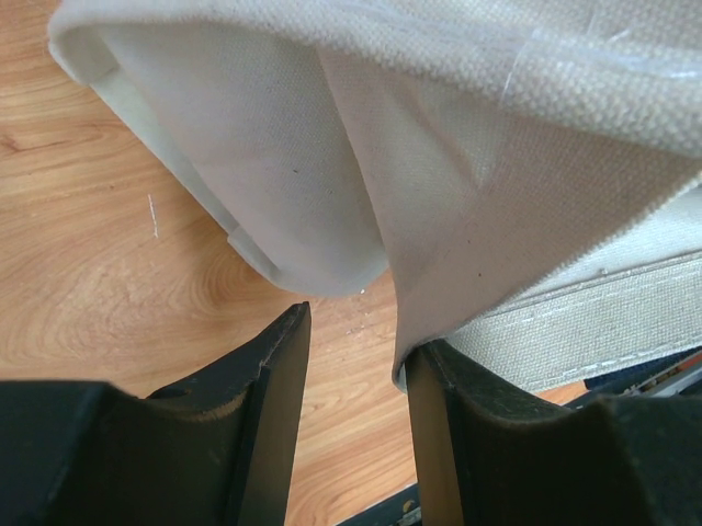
For this image, is the spot at pixel (136, 381) less than 300mm away from the camera? Return a boolean.

true

Going by depth from the camera, is the spot at pixel (612, 447) the nearer one relative to the spot at pixel (18, 189)? Return a boolean.

true

which is deeper the spot at pixel (213, 376) or the spot at pixel (101, 184)

spot at pixel (101, 184)

What's the 3D distance the spot at pixel (612, 447) to the spot at pixel (213, 376)? (Unit: millimetres) Just the number.

70

Let me know the depth of the spot at pixel (208, 350). (Unit: millimetres) Just the number.

231

The spot at pixel (72, 251): more than 400mm from the lens or not? Return a boolean.

false

